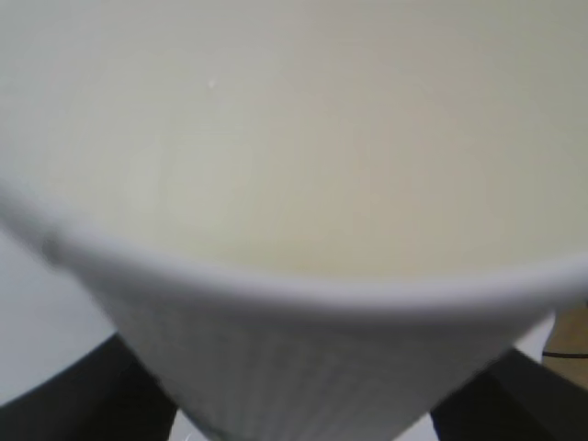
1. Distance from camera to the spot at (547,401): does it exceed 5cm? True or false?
true
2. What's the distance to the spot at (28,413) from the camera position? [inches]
Its depth is about 2.7in.
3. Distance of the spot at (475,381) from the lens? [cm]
It's roughly 8.3cm from the lens.
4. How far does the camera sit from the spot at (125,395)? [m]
The camera is 0.078m from the spot at (125,395).
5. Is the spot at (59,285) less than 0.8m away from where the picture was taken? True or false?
true
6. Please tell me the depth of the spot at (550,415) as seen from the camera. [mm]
Around 66mm.
